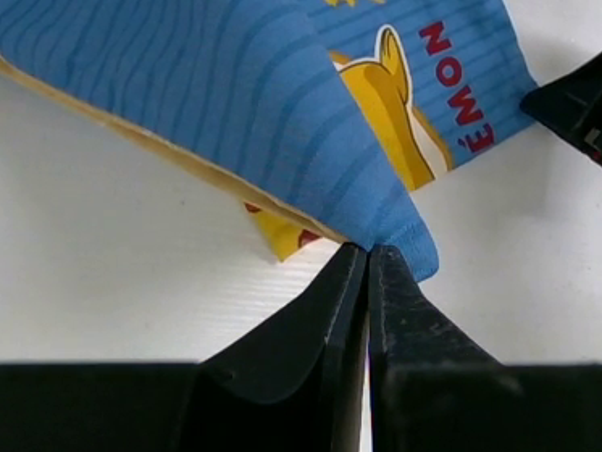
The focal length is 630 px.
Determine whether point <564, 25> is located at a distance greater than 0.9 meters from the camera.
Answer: No
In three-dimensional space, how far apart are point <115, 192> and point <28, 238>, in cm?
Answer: Looks like 4.7 centimeters.
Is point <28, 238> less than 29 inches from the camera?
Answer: Yes
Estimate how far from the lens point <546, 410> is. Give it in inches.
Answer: Maybe 1.2 inches.
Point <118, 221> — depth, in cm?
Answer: Approximately 35.1 centimeters.
